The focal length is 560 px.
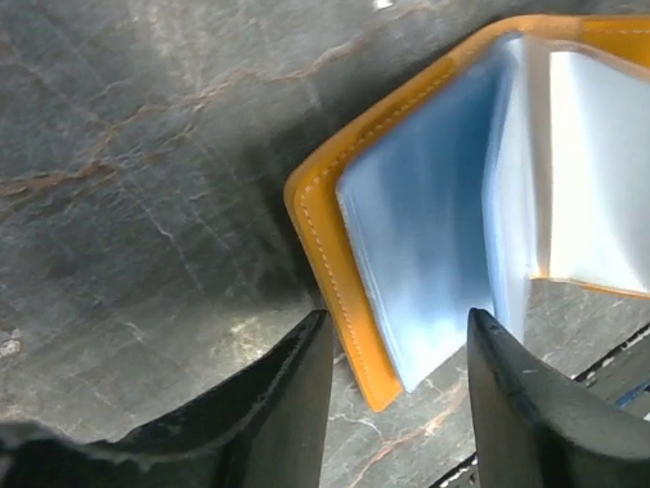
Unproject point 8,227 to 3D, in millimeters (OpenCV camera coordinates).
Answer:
(-56, -3, 108)

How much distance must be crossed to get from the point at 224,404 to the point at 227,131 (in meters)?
0.06

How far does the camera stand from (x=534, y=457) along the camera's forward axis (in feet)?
0.22

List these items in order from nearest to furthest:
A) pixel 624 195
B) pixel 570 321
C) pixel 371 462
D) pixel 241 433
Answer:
pixel 241 433
pixel 624 195
pixel 371 462
pixel 570 321

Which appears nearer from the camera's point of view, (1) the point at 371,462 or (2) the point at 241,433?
(2) the point at 241,433

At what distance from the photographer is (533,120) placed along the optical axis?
0.499 feet

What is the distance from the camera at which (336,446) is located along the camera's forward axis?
0.20 metres

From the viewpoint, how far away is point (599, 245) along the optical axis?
164mm

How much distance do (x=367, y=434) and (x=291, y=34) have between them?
5.65 inches

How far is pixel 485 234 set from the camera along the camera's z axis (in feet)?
0.49

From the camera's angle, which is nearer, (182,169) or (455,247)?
(182,169)

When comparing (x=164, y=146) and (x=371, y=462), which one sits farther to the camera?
(x=371, y=462)

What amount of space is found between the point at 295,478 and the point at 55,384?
62mm

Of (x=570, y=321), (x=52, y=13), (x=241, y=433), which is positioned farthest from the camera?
(x=570, y=321)

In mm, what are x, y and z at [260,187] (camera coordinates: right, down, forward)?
(-14, -13, 131)

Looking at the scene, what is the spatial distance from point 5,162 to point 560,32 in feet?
0.43

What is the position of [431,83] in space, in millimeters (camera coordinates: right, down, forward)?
(27, -40, 138)

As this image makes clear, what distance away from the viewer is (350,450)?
202mm

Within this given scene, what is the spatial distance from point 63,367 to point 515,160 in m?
0.12

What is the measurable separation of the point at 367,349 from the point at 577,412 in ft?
0.30

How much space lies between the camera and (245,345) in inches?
5.95

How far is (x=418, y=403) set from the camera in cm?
21.2

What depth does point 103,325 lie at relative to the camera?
127 mm
